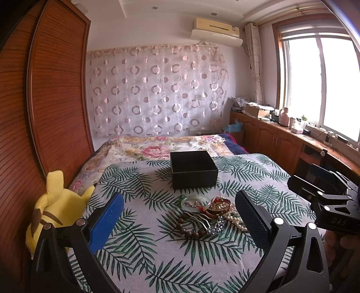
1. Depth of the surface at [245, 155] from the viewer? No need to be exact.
~57 centimeters
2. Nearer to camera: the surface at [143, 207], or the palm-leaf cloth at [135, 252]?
the palm-leaf cloth at [135, 252]
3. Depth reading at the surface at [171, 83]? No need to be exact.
~196 centimeters
